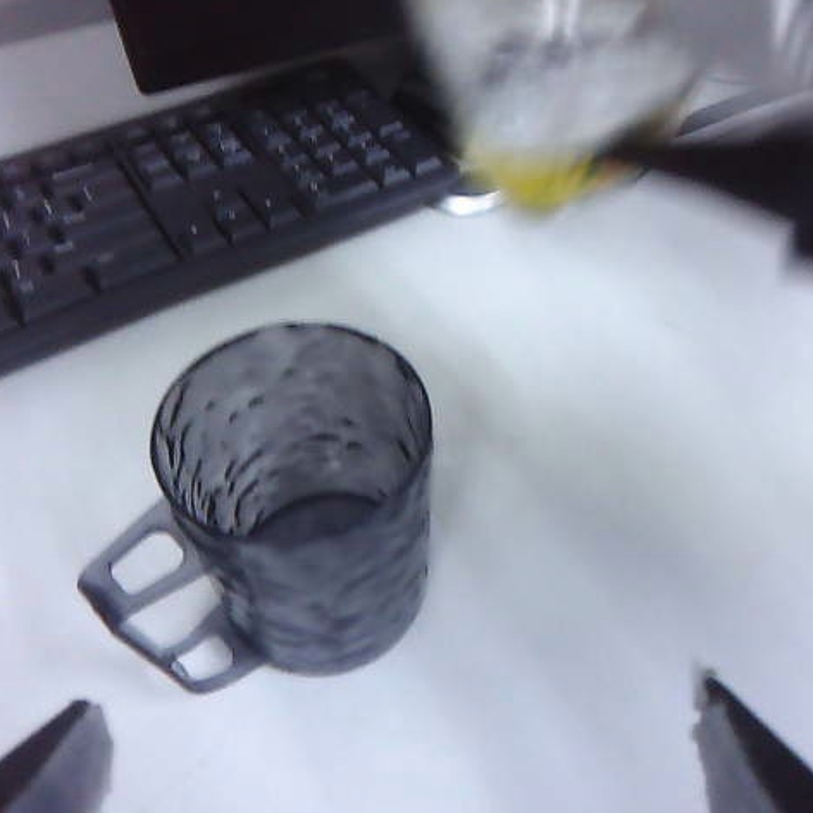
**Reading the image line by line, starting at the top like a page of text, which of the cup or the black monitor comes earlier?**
the black monitor

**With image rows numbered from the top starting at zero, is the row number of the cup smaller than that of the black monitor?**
no

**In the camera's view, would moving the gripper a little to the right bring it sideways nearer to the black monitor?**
no

